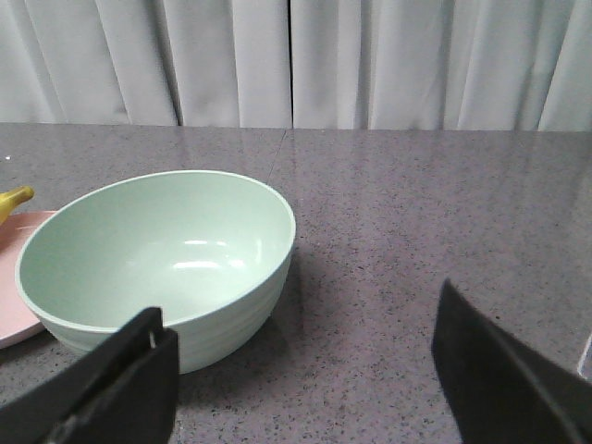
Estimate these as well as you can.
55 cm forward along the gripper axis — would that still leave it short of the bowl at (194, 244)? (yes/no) No.
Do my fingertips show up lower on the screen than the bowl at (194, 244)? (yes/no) Yes.
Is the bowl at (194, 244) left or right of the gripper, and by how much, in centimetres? left 9.9
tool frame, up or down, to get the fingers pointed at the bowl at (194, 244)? down
